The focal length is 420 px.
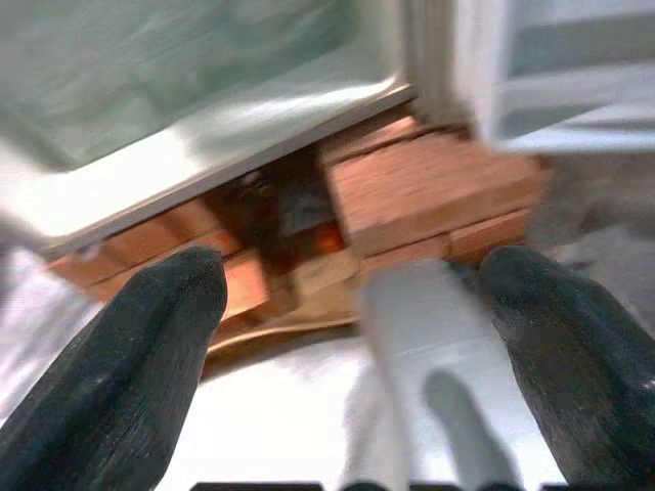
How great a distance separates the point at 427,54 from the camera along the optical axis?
0.343m

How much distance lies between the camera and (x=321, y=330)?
1.930 ft

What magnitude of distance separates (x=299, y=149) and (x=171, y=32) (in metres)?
0.168

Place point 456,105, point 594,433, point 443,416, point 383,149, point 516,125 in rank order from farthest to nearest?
1. point 383,149
2. point 456,105
3. point 516,125
4. point 443,416
5. point 594,433

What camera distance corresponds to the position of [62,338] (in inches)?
26.52

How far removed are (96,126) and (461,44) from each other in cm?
37.7

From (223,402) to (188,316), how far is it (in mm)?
550

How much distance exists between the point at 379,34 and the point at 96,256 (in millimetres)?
406

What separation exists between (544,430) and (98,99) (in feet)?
1.584

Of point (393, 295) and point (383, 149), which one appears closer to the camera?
point (393, 295)

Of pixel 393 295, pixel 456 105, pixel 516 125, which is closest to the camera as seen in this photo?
pixel 393 295

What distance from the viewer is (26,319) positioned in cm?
70.9

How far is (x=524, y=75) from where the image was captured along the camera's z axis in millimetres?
252

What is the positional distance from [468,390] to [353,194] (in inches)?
11.16

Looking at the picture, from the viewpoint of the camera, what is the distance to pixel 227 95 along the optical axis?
46.5 centimetres

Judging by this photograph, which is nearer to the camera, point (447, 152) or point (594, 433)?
point (594, 433)

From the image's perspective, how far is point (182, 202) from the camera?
18.80 inches

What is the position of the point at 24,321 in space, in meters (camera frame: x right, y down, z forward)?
(-0.518, 0.127, 0.708)

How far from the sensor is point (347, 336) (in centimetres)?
57.8

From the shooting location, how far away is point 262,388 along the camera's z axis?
573mm

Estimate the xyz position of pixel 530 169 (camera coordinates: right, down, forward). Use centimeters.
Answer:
(20.2, -7.8, 40.9)

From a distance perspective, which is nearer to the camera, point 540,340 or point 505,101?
point 540,340

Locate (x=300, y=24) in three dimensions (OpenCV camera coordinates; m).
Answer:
(-0.028, -0.236, 0.435)
